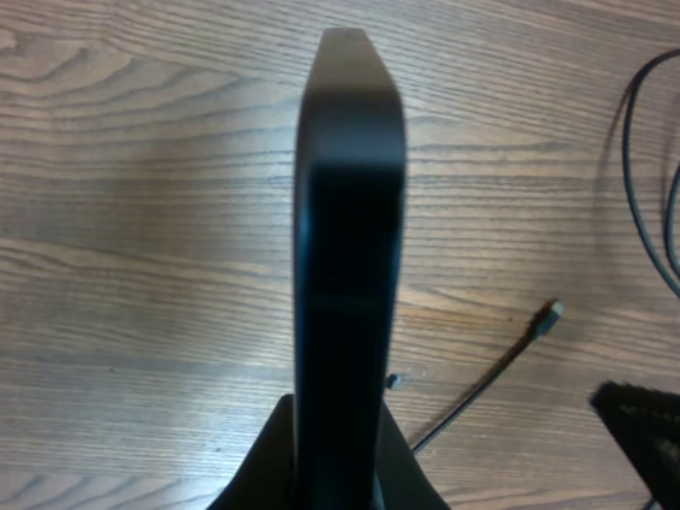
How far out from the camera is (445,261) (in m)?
0.344

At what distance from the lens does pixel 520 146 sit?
342 millimetres

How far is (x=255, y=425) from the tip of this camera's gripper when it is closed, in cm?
26.1

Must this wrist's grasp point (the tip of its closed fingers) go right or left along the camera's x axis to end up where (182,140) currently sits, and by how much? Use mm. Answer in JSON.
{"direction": "left", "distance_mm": 94}

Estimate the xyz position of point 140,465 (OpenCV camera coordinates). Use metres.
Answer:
(-0.142, 0.150, 0.319)

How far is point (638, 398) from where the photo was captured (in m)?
0.251

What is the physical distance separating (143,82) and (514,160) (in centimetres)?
26.0

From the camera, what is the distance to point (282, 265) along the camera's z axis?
1.038 feet

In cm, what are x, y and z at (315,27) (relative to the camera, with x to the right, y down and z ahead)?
(-1.6, -14.6, 29.5)

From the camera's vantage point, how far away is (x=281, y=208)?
1.016ft

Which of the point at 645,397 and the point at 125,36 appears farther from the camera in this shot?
the point at 125,36

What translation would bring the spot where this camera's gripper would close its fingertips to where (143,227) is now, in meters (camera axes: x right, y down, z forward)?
(-0.121, -0.052, 0.196)

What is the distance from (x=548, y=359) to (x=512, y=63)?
0.229 m

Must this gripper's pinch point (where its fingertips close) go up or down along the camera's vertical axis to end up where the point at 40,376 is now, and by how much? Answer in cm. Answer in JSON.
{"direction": "down", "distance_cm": 4.7}

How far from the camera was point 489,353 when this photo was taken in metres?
0.366

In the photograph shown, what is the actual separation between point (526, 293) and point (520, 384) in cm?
7.5

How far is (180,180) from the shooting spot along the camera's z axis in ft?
0.957

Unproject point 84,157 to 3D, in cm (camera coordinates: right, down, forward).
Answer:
(-15.9, -6.0, 27.6)

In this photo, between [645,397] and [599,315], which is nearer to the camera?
[645,397]

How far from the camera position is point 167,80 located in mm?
280

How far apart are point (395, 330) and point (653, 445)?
0.534ft

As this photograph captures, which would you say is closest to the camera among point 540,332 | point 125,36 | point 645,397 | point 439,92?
point 645,397

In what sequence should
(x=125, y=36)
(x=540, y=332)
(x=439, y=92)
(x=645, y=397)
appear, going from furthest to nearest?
(x=540, y=332) > (x=439, y=92) > (x=125, y=36) > (x=645, y=397)

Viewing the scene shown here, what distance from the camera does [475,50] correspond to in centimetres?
32.2

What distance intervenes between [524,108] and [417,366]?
20.4 centimetres

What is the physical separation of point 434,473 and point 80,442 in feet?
0.882
